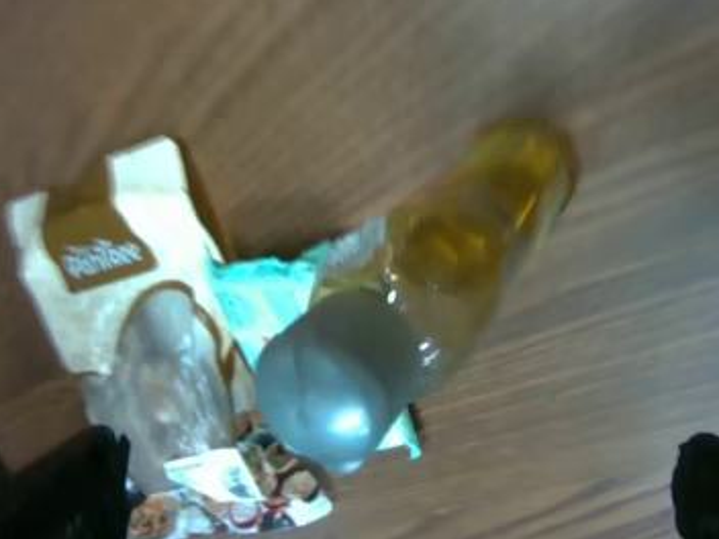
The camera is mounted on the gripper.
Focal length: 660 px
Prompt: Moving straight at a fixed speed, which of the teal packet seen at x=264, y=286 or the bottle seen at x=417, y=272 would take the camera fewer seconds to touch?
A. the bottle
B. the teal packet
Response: A

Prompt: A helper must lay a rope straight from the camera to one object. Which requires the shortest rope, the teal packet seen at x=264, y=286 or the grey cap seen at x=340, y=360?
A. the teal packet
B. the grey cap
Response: B

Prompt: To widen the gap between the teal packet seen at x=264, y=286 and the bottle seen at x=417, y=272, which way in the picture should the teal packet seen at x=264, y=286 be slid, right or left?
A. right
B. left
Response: B

